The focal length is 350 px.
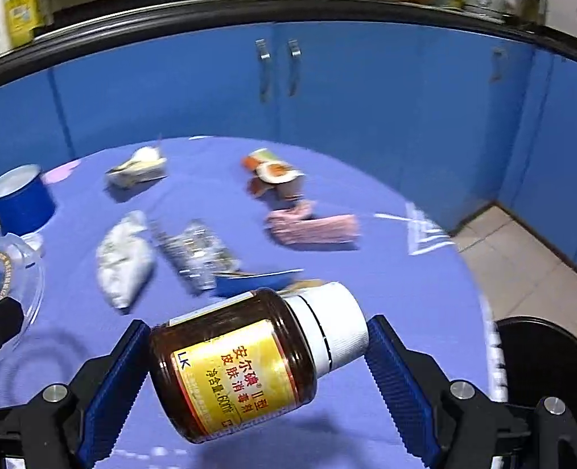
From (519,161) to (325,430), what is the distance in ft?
4.67

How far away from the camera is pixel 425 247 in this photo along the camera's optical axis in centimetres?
29.4

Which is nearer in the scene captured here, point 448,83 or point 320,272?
point 320,272

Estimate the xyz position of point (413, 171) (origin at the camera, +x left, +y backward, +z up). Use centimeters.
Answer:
(-35.1, -91.9, 17.4)

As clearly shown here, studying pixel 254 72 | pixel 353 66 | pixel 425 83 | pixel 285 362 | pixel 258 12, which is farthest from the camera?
pixel 425 83

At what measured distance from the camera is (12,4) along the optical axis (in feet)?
1.56

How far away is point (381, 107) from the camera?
73.4 centimetres

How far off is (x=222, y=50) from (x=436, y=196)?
2.677 feet

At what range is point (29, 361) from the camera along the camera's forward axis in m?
0.19

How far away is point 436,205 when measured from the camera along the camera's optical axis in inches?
42.41

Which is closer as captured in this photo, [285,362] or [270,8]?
[285,362]

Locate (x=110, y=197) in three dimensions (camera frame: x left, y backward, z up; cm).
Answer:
(19.6, -35.1, 4.1)

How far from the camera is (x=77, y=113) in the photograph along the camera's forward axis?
444mm

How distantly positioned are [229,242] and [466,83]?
2.844ft

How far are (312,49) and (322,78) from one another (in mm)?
64

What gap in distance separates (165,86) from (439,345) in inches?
20.04

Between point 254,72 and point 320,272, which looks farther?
point 254,72

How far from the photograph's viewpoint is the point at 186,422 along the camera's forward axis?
83 millimetres

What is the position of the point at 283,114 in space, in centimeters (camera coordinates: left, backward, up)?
(0.7, -63.1, 22.4)

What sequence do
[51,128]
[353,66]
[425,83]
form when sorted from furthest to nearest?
[425,83] > [353,66] > [51,128]

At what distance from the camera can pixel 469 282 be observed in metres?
0.26

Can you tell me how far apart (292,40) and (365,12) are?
0.18 meters

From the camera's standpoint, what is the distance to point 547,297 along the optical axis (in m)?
0.97
